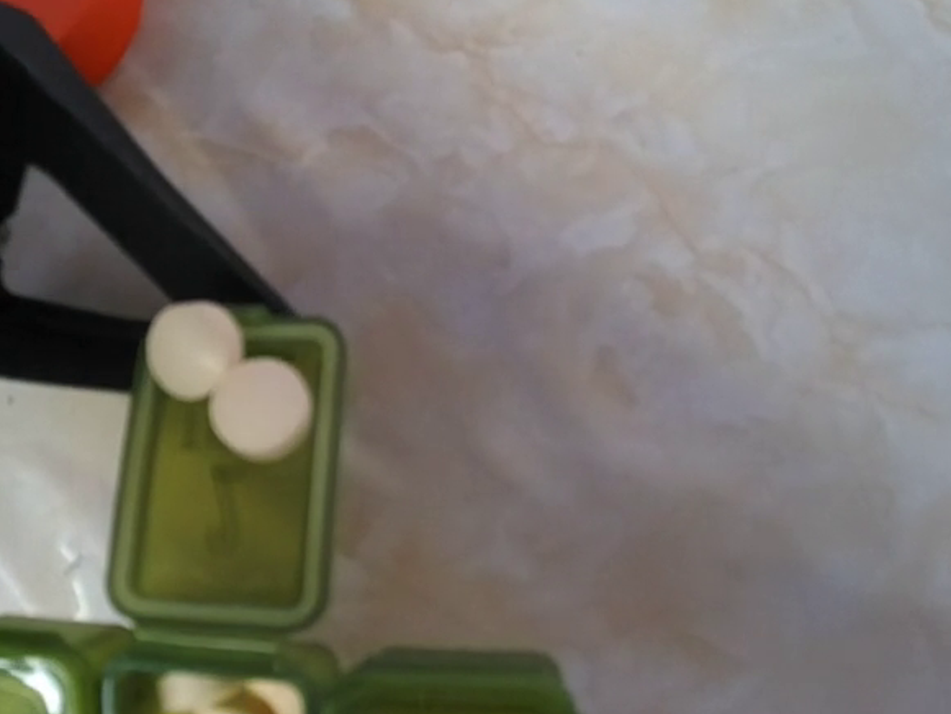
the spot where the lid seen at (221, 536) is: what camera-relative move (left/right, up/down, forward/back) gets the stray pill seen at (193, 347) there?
right: 0.2 inches, down: 0.9 inches and back: 0.1 inches
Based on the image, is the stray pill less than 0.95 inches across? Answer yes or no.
yes
